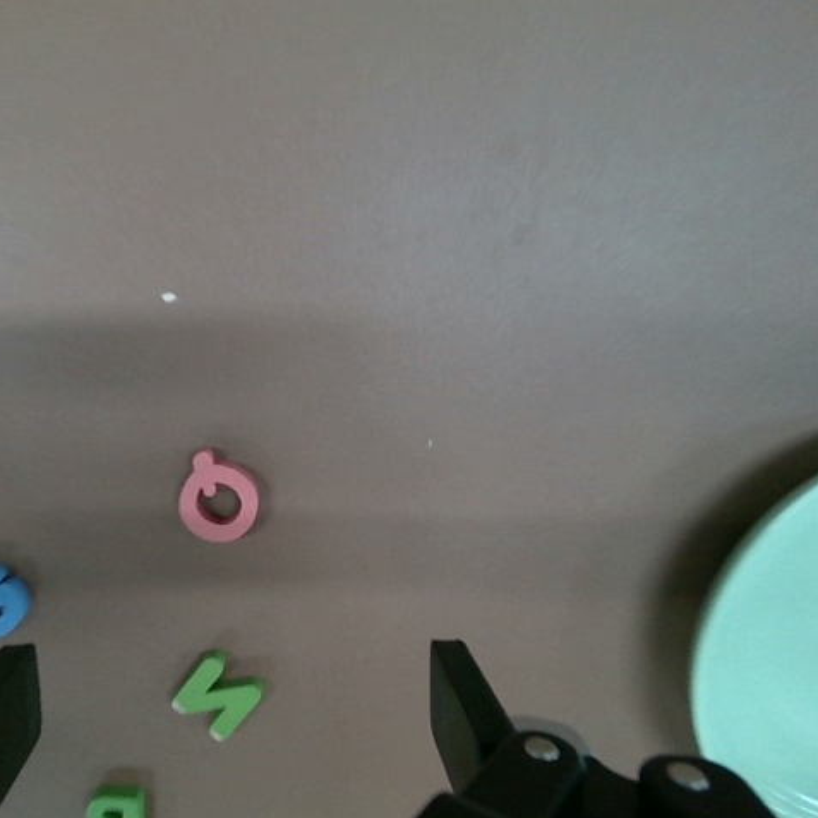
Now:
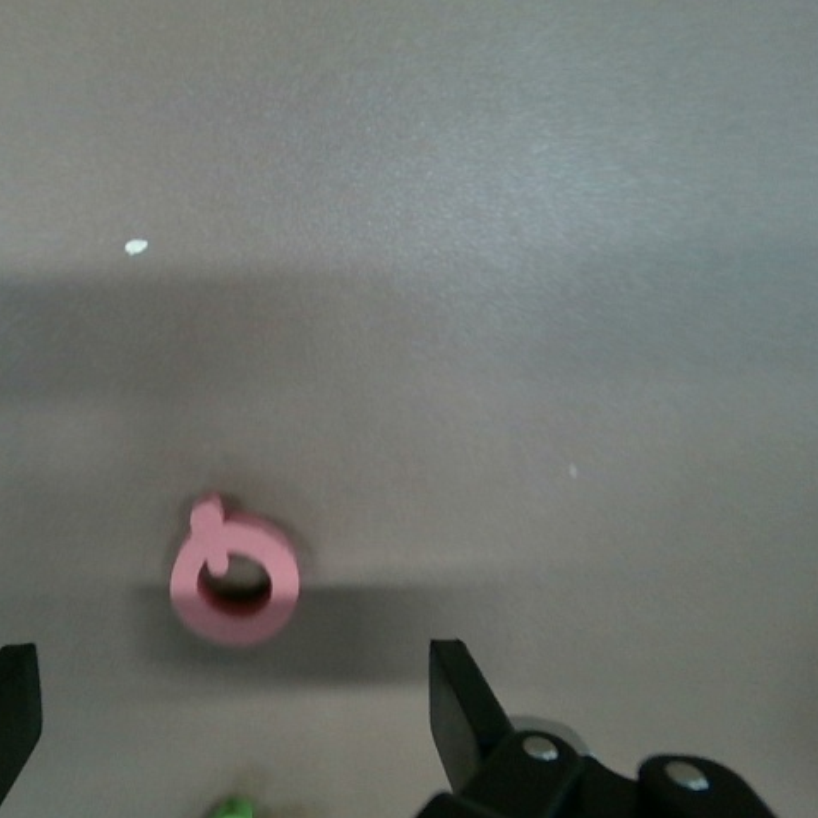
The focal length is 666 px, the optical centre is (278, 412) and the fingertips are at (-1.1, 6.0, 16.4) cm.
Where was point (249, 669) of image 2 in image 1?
[227, 561]
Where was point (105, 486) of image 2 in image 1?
[141, 440]
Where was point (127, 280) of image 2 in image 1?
[163, 317]
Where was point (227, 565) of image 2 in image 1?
[214, 491]
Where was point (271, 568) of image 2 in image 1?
[241, 494]
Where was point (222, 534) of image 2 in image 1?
[212, 472]
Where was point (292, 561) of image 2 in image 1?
[254, 491]
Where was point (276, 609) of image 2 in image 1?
[244, 520]
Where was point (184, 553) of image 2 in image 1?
[188, 482]
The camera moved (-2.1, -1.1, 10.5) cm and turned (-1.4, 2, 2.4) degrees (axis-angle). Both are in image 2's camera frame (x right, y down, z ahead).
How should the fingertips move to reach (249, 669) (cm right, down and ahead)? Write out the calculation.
Match in image 1: (227, 561)
Lens distortion: small
With the camera's turn undone = (227, 561) rotated by (1.4, -2, -2.4) degrees = (210, 547)
Disparity in y = 547 - 669 = -122 px
Pixels from centre = 547 - 412 = 135 px
Depth = (focal length × move down - pixels from centre × move ahead) / disparity = (666 × (-1.1) - 135 × 10.5) / (-122) = (-732.6 - 1417.5) / (-122) = -2150.1 / (-122) = 17.6 cm
Right of the camera = (x - centre x) × depth / focal length = (249 - 278) × 17.6 / 666 = -0.8 cm
Down from the camera = (y - centre y) × depth / focal length = (669 - 412) × 17.6 / 666 = 6.8 cm
Offset = (right, down, depth) - fingertips = (-0.8, 6.8, 17.6) - (-1.1, 6.0, 16.4) = (0.3, 0.8, 1.2) cm
Would closing now pinch that exact spot? maybe
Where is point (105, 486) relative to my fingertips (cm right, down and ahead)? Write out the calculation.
Match in image 1: (141, 440)
Lens distortion: small
With the camera's turn undone = (141, 440) rotated by (1.4, -2, -2.4) degrees = (118, 430)
Disparity in y = 430 - 486 = -56 px
Pixels from centre = 430 - 412 = 18 px
Depth = (focal length × move down - pixels from centre × move ahead) / disparity = (666 × (-1.1) - 18 × 10.5) / (-56) = (-732.6 - 189) / (-56) = -921.6 / (-56) = 16.5 cm
Right of the camera = (x - centre x) × depth / focal length = (105 - 278) × 16.5 / 666 = -4.3 cm
Down from the camera = (y - centre y) × depth / focal length = (486 - 412) × 16.5 / 666 = 1.8 cm
Offset = (right, down, depth) - fingertips = (-4.3, 1.8, 16.5) - (-1.1, 6.0, 16.4) = (-3.2, -4.2, 0.1) cm
Would closing now pinch that exact spot? no
